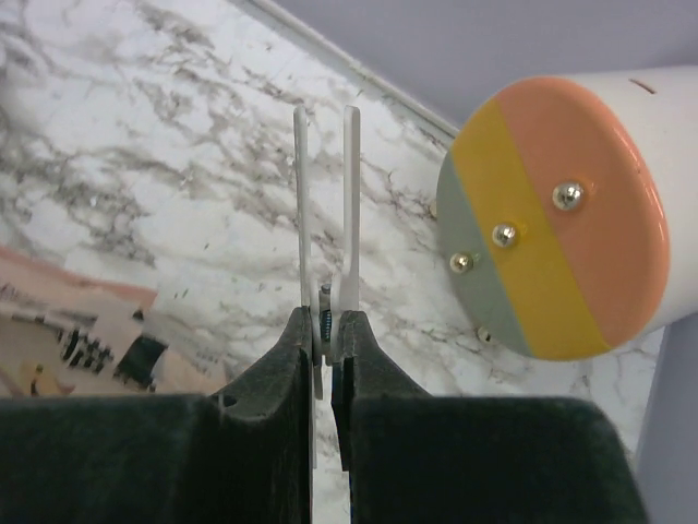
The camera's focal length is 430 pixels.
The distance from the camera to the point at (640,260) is 270 millimetres.
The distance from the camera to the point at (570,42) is 417 millimetres.
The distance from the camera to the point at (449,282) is 493 millimetres.
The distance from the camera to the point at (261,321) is 427 millimetres.
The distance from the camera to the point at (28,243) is 395 millimetres.
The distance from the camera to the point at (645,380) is 520 millimetres.
